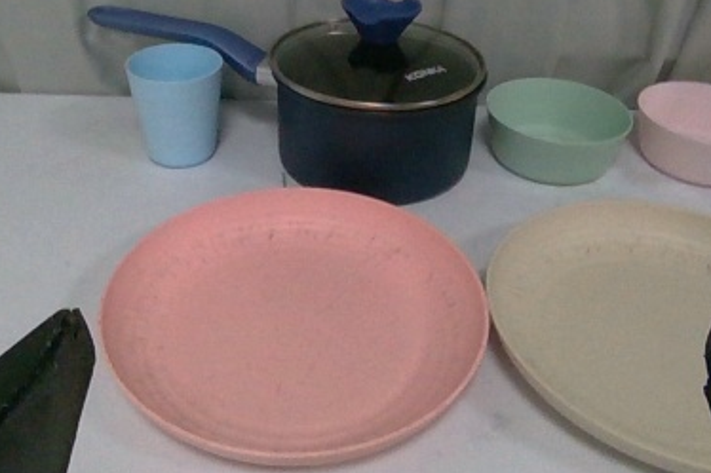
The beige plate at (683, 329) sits 43 cm from the gripper's fingertips.
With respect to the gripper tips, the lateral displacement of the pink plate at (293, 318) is 2 cm to the left.
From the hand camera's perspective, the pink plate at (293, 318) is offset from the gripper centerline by 25 cm down.
